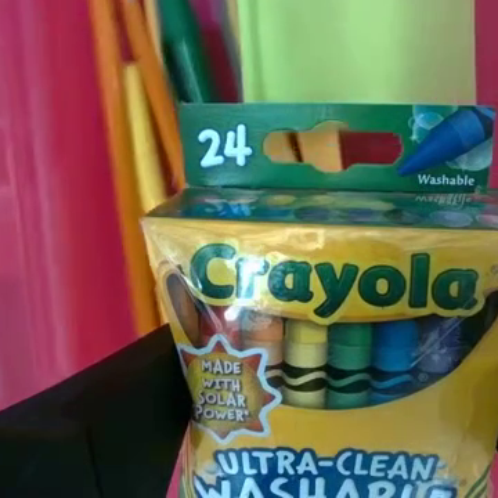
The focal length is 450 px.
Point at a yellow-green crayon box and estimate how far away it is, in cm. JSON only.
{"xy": [345, 277], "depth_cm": 7.3}
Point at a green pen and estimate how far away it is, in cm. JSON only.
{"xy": [181, 39], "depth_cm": 14.6}
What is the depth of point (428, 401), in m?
0.08
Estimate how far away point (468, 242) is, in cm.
7.0
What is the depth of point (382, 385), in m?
0.08
